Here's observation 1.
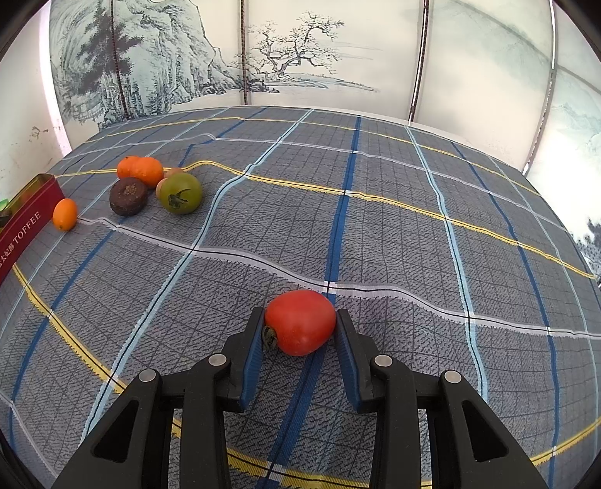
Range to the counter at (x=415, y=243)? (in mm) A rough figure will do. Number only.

178

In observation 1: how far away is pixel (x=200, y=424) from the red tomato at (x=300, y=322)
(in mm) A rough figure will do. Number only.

64

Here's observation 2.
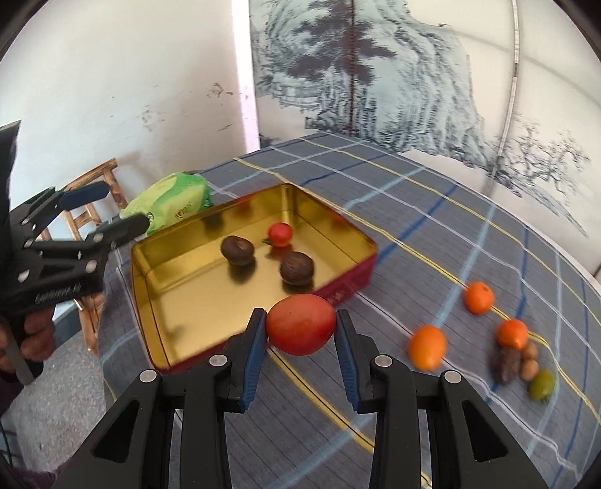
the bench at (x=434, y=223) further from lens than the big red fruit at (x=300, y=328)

yes

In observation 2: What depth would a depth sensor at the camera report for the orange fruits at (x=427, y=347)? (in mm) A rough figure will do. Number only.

169

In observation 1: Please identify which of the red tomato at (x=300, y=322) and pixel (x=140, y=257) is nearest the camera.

red tomato at (x=300, y=322)

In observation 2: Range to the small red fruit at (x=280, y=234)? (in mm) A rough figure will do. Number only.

290

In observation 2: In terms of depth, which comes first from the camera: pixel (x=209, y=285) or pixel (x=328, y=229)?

pixel (x=209, y=285)

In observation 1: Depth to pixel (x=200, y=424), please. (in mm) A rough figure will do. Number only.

46

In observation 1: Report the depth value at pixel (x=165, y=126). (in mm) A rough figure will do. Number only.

431

